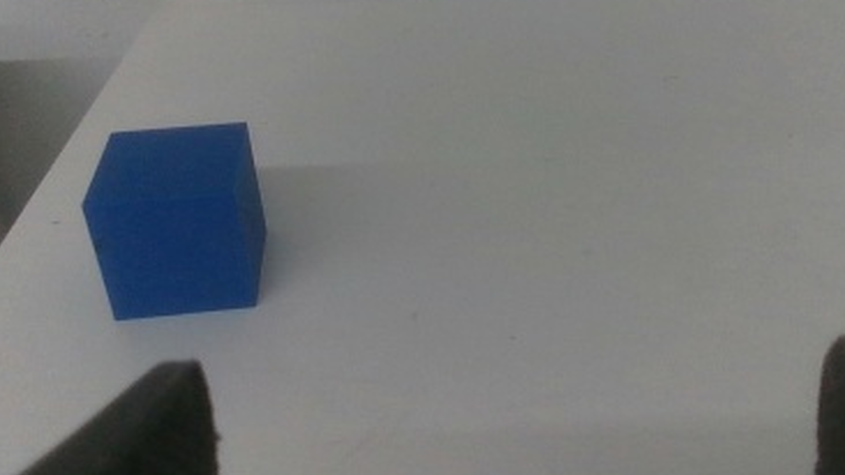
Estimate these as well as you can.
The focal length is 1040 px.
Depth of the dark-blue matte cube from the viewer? Looks like 361mm.
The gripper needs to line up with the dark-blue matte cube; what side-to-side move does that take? Just about 113mm to the left.
